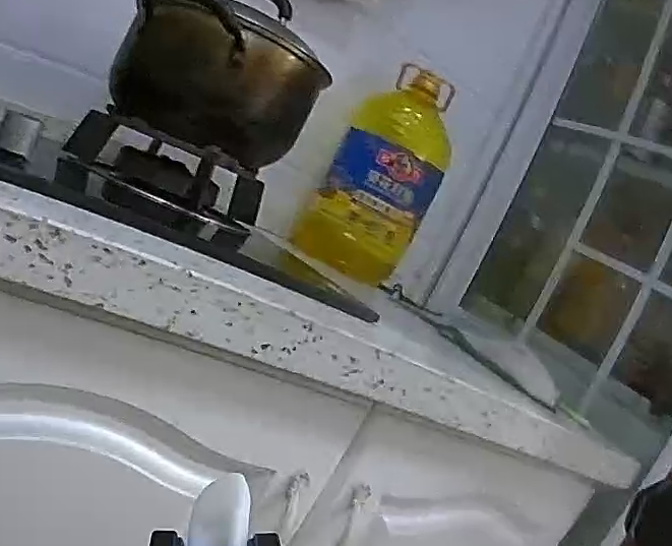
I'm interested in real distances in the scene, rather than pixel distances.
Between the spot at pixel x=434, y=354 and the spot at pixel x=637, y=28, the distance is 33.9 in.
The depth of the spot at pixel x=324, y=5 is 38.3 in.
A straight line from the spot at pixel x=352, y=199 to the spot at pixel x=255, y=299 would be 22.2 in long.
